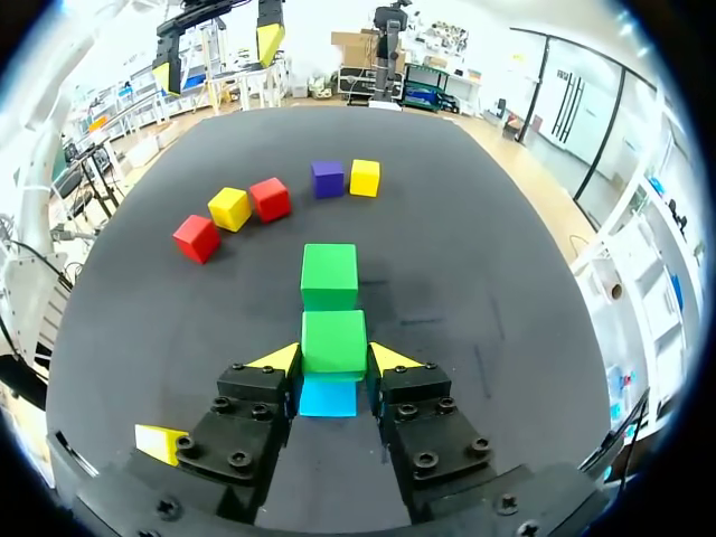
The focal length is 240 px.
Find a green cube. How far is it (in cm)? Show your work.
Location: (329, 274)
Endpoints: (301, 277), (357, 277)
Apparent span = 357 - 301 = 56 px
True span ≈ 2.9 cm
Depth = focal length · true span / apparent span = 240 · 2.9 / 56 = 12.4 cm
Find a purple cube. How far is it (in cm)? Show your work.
Location: (329, 176)
Endpoints: (313, 180), (344, 180)
Apparent span = 344 - 313 = 31 px
True span ≈ 3.2 cm
Depth = focal length · true span / apparent span = 240 · 3.2 / 31 = 24.8 cm
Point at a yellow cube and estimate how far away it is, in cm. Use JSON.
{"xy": [229, 207], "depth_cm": 19.9}
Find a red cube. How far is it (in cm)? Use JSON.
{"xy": [197, 237], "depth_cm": 17.7}
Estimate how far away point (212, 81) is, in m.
1.347
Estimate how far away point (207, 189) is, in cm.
26.4
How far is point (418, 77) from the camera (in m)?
2.867
